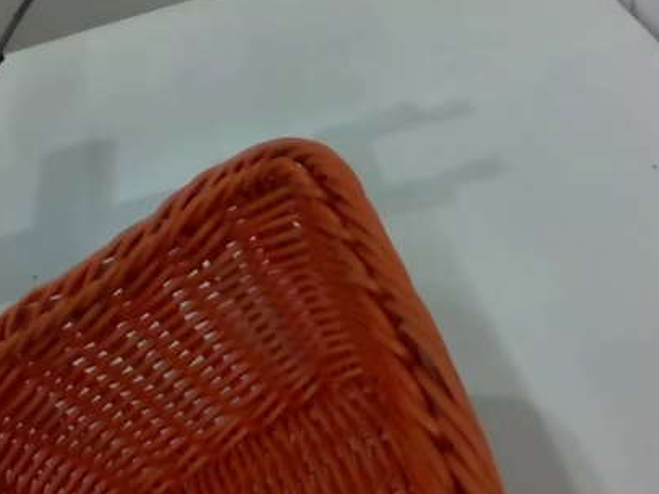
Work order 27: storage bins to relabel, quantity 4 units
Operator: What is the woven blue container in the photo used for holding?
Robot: It's orange-red, not blue, and looks empty.
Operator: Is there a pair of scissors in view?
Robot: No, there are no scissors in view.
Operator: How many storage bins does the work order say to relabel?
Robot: The work order says to relabel 4 units.
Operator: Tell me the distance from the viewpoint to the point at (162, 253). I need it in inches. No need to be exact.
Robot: 15
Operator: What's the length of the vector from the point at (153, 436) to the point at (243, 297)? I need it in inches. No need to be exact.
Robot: 3
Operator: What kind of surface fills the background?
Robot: It is a plain, smooth, whitish surface with some soft shadows on it.
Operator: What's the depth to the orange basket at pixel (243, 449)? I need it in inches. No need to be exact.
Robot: 16
